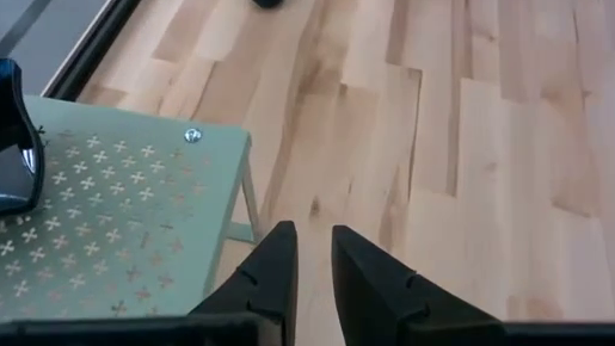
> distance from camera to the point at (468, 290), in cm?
33.0 centimetres
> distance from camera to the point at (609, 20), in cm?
50.7 centimetres
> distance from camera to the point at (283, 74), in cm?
43.3 centimetres
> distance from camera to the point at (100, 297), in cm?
16.4 centimetres
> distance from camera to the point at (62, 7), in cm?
166.8 centimetres
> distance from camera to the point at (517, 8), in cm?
51.0 centimetres
